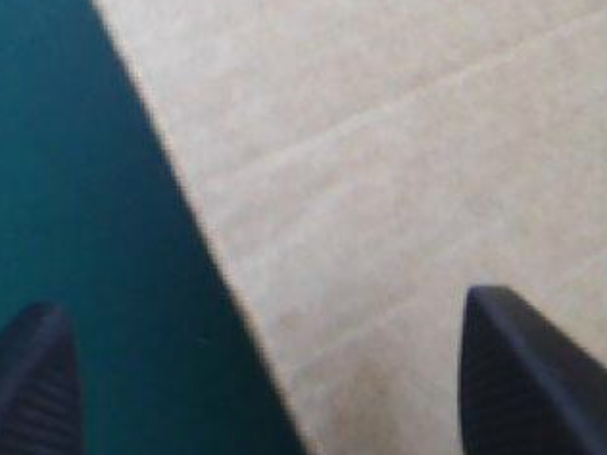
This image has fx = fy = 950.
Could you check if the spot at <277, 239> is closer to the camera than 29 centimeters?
Yes
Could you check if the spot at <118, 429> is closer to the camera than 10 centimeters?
No
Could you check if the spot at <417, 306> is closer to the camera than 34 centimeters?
Yes
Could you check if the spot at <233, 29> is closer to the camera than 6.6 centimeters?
No
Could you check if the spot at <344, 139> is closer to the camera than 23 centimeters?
Yes
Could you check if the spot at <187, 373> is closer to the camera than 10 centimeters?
No
